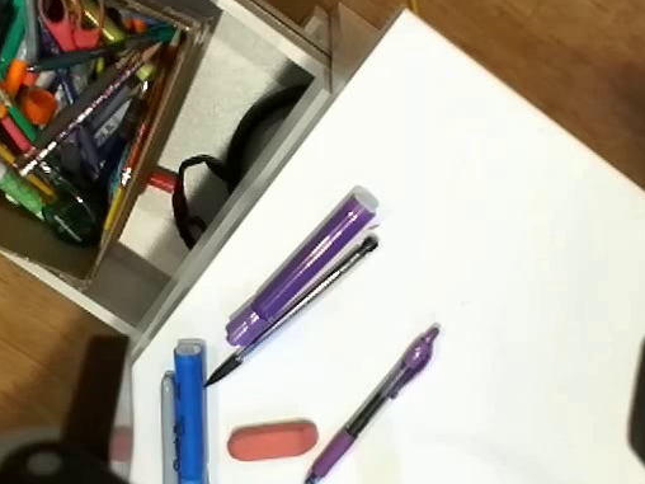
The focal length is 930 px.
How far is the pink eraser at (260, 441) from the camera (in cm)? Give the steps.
Actual size ≈ 6.0 cm
Edges: (226, 446), (318, 435)
Size in pixels = √((318 - 226)² + (446 - 435)²) = 93 px
Depth = focal length × actual size / size in pixels = 930 × 6.0 / 93 = 60.0 cm
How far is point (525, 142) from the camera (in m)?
0.513
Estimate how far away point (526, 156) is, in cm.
51.7
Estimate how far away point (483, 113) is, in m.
0.510
